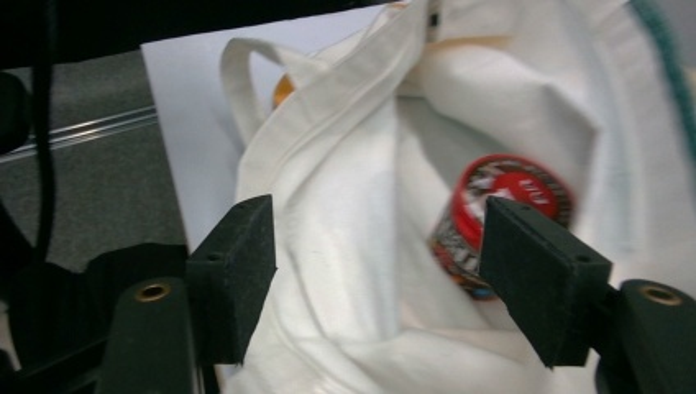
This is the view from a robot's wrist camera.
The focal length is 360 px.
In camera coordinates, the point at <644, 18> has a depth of 0.199 m.
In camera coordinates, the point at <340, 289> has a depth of 0.212 m.
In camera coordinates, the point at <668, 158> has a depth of 0.197 m.
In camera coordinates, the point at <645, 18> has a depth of 0.198 m.
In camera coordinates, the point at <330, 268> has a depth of 0.219 m.
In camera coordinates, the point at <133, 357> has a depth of 0.052 m.
